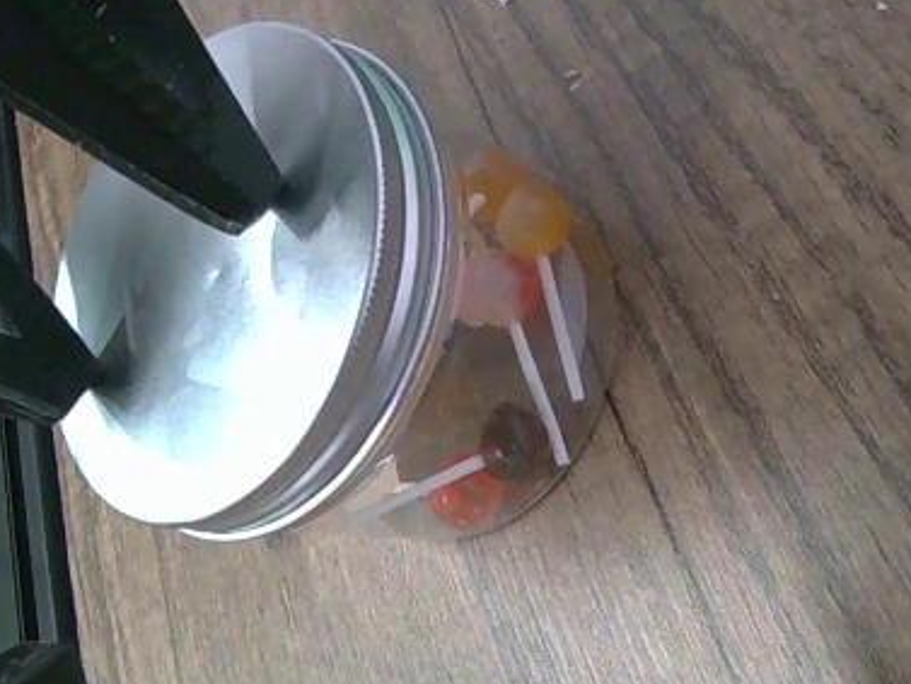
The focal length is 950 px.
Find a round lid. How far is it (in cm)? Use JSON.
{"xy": [235, 344], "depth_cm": 13.8}
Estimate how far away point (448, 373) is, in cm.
13.8
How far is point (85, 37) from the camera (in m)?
0.11
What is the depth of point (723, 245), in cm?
16.9
